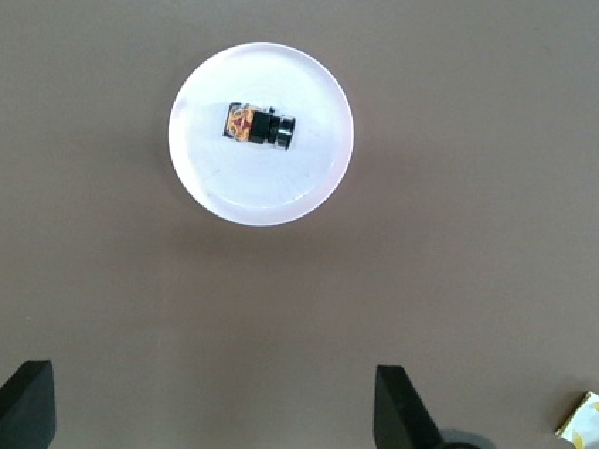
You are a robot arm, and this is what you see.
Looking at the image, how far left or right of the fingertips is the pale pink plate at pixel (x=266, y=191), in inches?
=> right by 1.1 inches
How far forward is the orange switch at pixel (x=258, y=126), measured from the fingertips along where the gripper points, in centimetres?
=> around 37.9 centimetres
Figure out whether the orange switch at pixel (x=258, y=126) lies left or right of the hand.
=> right
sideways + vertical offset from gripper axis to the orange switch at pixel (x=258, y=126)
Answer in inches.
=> right by 0.7 inches, then up by 2.7 inches
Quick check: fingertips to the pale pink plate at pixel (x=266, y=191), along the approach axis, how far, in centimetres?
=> around 41.7 centimetres
